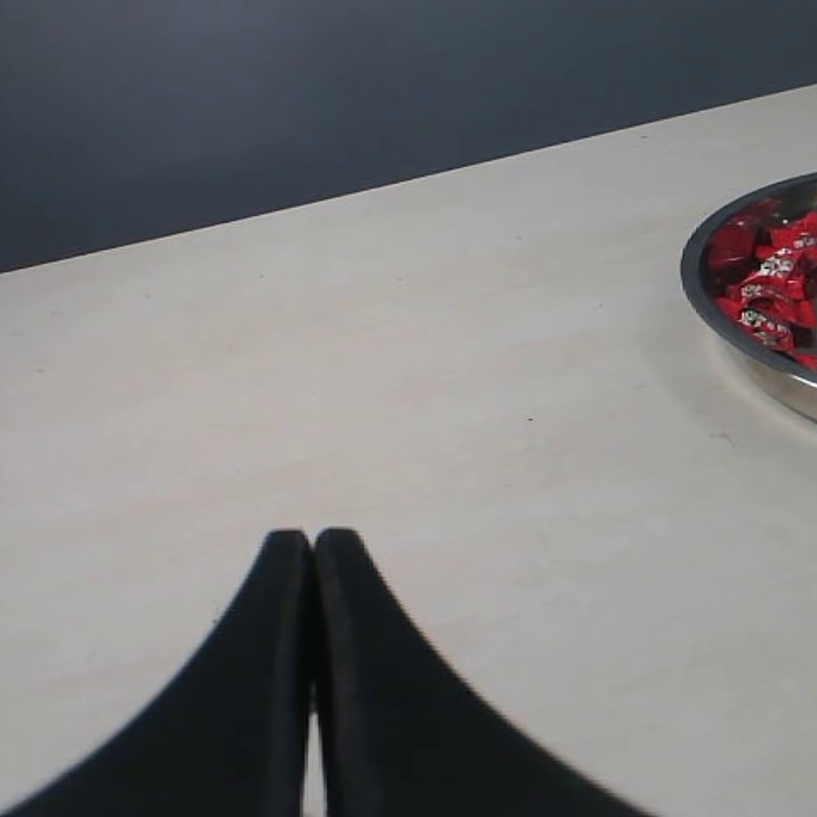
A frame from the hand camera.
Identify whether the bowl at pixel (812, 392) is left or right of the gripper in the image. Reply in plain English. For the bowl, it's right.
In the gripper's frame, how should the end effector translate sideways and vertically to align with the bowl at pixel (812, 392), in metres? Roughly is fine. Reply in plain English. It's 0.21m right and 0.06m down.
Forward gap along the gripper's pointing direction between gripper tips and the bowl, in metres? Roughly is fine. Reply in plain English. Approximately 0.23m.
